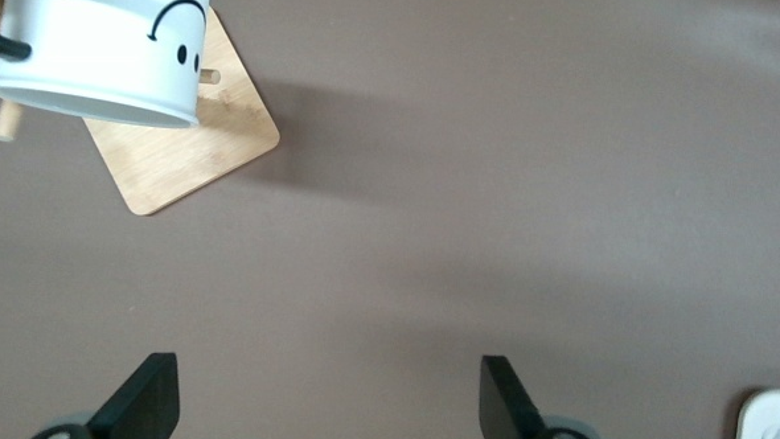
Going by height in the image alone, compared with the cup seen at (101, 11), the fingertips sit lower.
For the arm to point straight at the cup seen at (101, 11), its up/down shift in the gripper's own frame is 13cm up.
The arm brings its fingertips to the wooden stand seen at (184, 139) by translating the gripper 16cm to the left, 8cm up and 34cm forward.
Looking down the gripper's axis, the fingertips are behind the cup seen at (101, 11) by 6cm.
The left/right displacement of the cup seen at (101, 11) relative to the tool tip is 10cm to the left.
